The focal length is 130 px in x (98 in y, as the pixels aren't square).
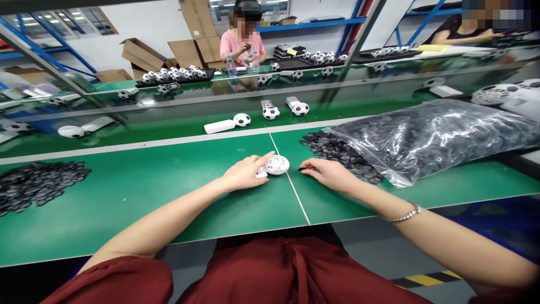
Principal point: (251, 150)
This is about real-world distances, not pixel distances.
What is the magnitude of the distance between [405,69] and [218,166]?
2.912 metres

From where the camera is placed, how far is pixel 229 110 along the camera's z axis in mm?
2011

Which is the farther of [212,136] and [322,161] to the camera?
[212,136]

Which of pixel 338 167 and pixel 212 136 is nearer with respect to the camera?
pixel 338 167

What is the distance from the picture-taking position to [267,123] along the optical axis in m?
0.561

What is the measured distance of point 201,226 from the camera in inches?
10.49

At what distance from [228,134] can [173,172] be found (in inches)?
9.27

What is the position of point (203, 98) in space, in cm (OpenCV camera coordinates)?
(-64.5, -92.4, 176.2)

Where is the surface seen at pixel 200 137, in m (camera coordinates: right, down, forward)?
(-0.187, -0.060, 0.482)

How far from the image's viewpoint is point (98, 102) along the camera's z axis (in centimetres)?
99.0

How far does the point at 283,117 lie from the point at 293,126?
0.136 m

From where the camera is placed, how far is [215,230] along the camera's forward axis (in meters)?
0.260

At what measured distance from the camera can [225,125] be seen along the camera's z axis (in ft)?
1.605

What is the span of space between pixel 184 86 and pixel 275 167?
3.573 feet

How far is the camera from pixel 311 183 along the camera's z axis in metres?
0.324

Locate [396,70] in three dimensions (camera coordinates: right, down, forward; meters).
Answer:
(2.023, -1.487, 1.832)

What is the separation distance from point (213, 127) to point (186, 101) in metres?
1.601

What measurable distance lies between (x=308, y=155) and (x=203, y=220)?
0.336m

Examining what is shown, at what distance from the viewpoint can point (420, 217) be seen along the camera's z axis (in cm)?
19.5

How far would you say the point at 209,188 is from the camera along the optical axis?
0.790 feet
